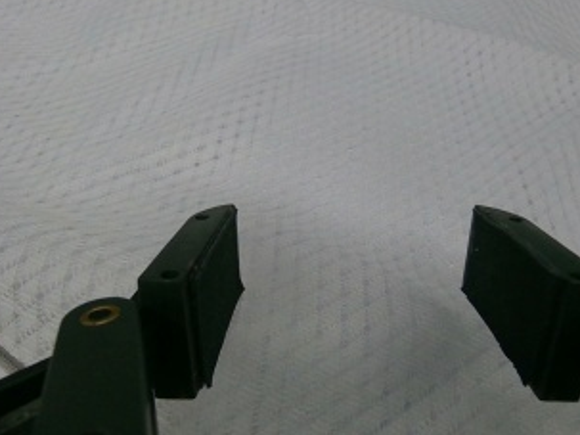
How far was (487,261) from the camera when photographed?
0.096m

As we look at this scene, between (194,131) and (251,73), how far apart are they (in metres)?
0.050

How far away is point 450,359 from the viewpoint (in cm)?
12.7

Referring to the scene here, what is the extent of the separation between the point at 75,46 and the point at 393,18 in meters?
0.182

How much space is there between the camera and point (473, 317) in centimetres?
13.6

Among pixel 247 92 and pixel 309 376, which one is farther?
pixel 247 92

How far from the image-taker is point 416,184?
173 millimetres

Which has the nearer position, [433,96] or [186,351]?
[186,351]

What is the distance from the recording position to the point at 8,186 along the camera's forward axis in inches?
6.99

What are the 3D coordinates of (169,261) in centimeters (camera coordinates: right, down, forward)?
(-2.1, 0.8, 7.6)

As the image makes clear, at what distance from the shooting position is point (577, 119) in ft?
0.640

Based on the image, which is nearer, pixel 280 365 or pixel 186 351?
pixel 186 351

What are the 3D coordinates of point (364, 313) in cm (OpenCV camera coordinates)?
(2.5, 3.2, 13.7)

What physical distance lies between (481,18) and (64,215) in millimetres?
254

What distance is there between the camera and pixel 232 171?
7.08 inches

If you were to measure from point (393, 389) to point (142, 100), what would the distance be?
17.3 cm

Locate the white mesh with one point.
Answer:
(343, 135)

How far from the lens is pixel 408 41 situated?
0.776 ft
